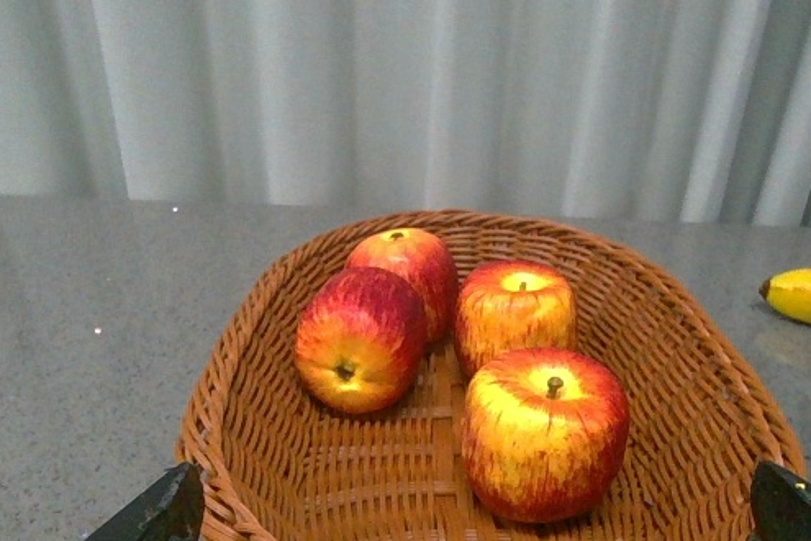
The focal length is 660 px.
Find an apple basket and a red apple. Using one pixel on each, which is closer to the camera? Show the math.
Apple basket: pixel (348, 518), depth ≈ 27.9 cm
Red apple: pixel (515, 302), depth ≈ 33.2 cm
Compare the depths: 27.9 < 33.2
Answer: apple basket
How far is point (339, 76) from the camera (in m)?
0.64
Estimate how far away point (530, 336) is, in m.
0.33
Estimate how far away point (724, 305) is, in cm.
49.8
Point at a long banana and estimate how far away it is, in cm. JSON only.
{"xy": [806, 294], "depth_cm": 45.9}
